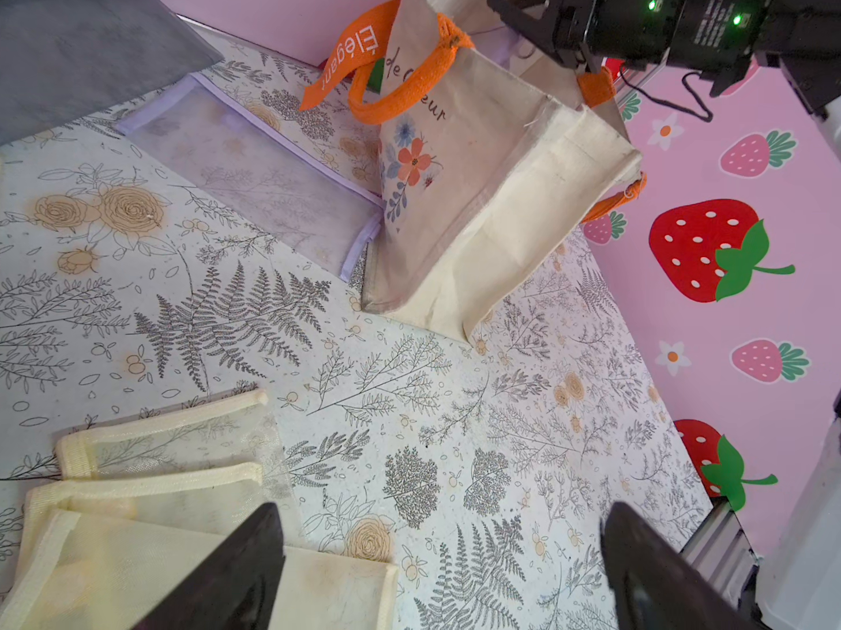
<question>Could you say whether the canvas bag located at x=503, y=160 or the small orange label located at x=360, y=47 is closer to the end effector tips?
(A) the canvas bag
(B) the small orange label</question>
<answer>A</answer>
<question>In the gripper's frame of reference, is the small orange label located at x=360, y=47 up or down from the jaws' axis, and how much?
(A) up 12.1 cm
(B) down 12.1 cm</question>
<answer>A</answer>
